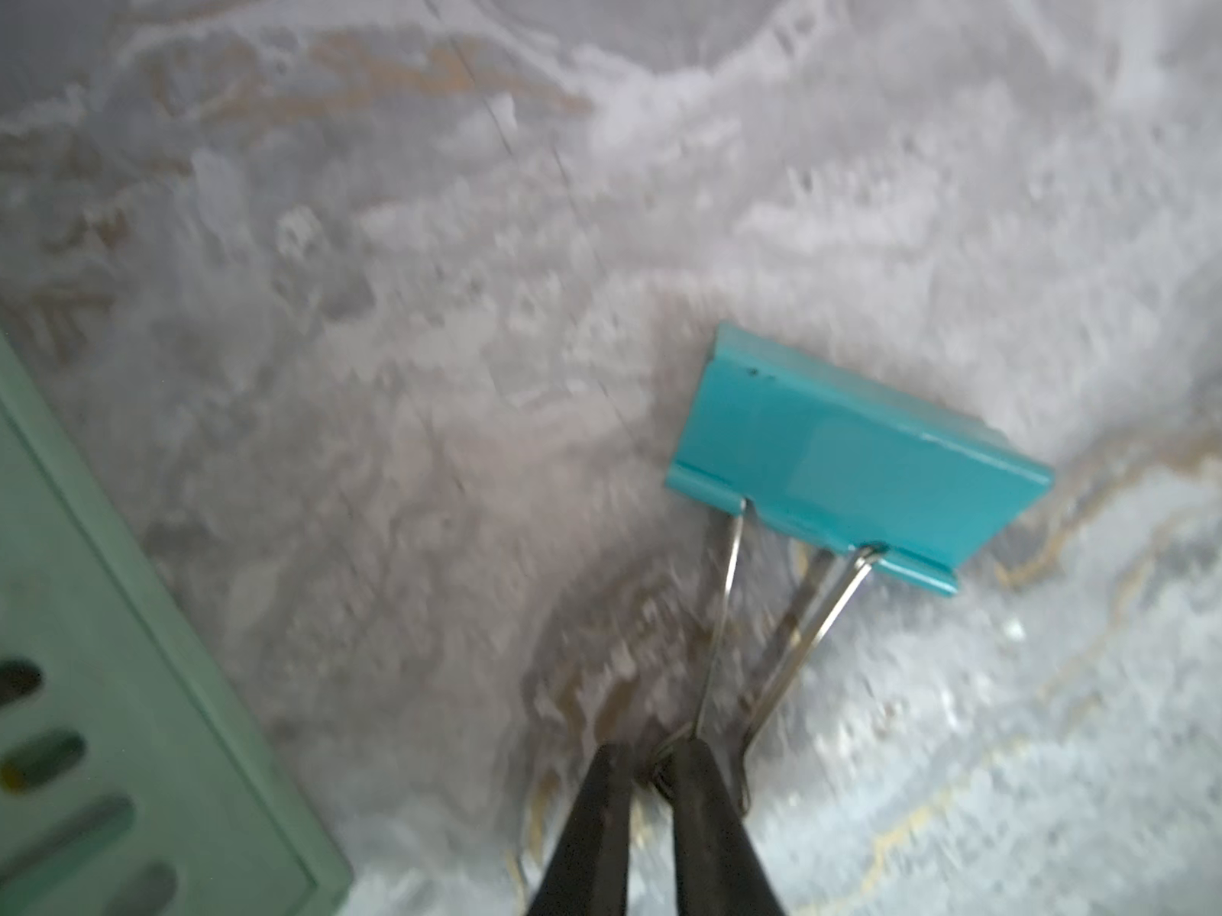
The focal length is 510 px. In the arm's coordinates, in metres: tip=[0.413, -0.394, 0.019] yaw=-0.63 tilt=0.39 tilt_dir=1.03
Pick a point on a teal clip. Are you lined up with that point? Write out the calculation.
Teal clip: at (853, 459)
Going straight down, the gripper lands at: (652, 758)
Gap right in the picture ≈ 0.032 m
Gap up in the picture ≈ 0.053 m
Picture right, in the arm's axes = (cos(yaw), sin(yaw)) = (cos(-0.63), sin(-0.63)) = (0.808, -0.589)
Picture up, in the arm's axes = (-sin(yaw), cos(yaw)) = (0.589, 0.808)
Move = gap right × picture right + gap up × picture up = 0.032 × (0.808, -0.589) + 0.053 × (0.589, 0.808) = (0.057, 0.024) m
Target = tip + move = (0.413, -0.394) + (0.057, 0.024) = (0.470, -0.370) m
Length of the move = √(0.057² + 0.024²) = 0.062 m
Lined up (within 0.02 m)? 0.062 ≥ 0.02, so no
